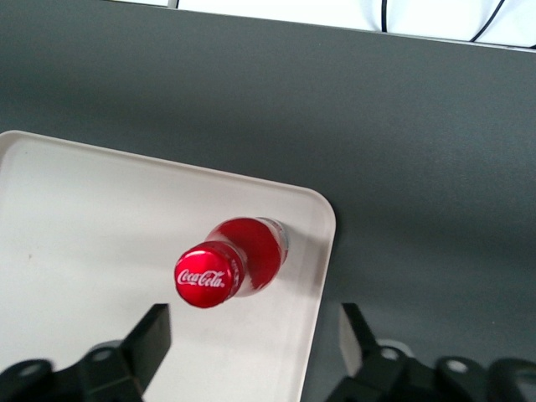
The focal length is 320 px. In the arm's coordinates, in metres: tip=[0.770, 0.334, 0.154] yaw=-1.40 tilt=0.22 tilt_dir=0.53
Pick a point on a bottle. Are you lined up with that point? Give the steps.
Bottle: pixel (226, 278)
Where the gripper would land: (263, 291)
Error right in the image ≈ -0.010 m
Error up in the image ≈ 0.018 m
Image right, in the arm's axes = (cos(yaw), sin(yaw)) = (cos(-1.40), sin(-1.40)) = (0.170, -0.985)
Image up, in the arm's axes = (-sin(yaw), cos(yaw)) = (0.985, 0.170)
Move = error right × image right + error up × image up = -0.010 × (0.170, -0.985) + 0.018 × (0.985, 0.170) = (0.016, 0.013) m
Goal = tip + move = (0.770, 0.334) + (0.016, 0.013) = (0.786, 0.347) m
Distance to move = √(0.016² + 0.013²) = 0.021 m
Lined up (within 0.02 m)? 0.021 ≥ 0.02, so no
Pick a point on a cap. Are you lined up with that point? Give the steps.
Cap: pixel (209, 271)
Where the gripper would land: (263, 291)
Error right in the image ≈ -0.018 m
Error up in the image ≈ 0.021 m
Image right, in the arm's axes = (cos(yaw), sin(yaw)) = (cos(-1.40), sin(-1.40)) = (0.170, -0.985)
Image up, in the arm's axes = (-sin(yaw), cos(yaw)) = (0.985, 0.170)
Move = error right × image right + error up × image up = -0.018 × (0.170, -0.985) + 0.021 × (0.985, 0.170) = (0.018, 0.021) m
Goal = tip + move = (0.770, 0.334) + (0.018, 0.021) = (0.788, 0.355) m
Distance to move = √(0.018² + 0.021²) = 0.028 m
Lined up (within 0.02 m)? 0.028 ≥ 0.02, so no
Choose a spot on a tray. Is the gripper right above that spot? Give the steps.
Tray: pixel (99, 222)
Where the gripper would land: (263, 291)
Error right in the image ≈ -0.187 m
Error up in the image ≈ 0.049 m
Image right, in the arm's axes = (cos(yaw), sin(yaw)) = (cos(-1.40), sin(-1.40)) = (0.170, -0.985)
Image up, in the arm's axes = (-sin(yaw), cos(yaw)) = (0.985, 0.170)
Move = error right × image right + error up × image up = -0.187 × (0.170, -0.985) + 0.049 × (0.985, 0.170) = (0.016, 0.193) m
Goal = tip + move = (0.770, 0.334) + (0.016, 0.193) = (0.786, 0.527) m
Distance to move = √(0.016² + 0.193²) = 0.194 m
Lined up (within 0.02 m)? 0.194 ≥ 0.02, so no
